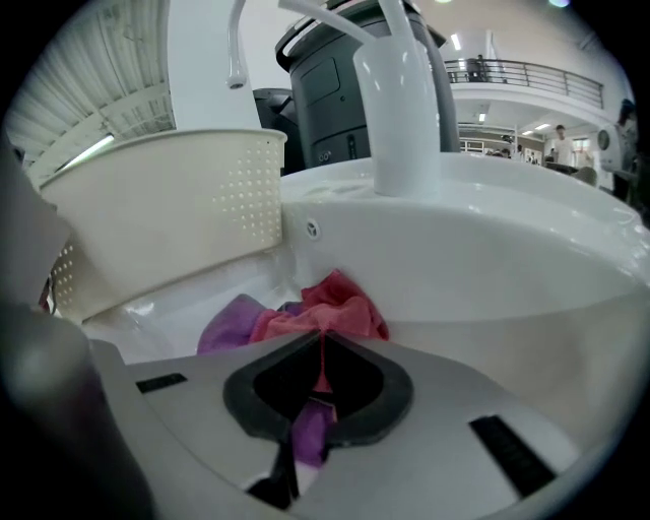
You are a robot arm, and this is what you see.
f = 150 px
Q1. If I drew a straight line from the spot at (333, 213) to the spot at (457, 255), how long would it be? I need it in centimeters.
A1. 10.3

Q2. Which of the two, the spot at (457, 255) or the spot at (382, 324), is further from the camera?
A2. spot at (382, 324)

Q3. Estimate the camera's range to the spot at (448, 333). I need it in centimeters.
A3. 9.3

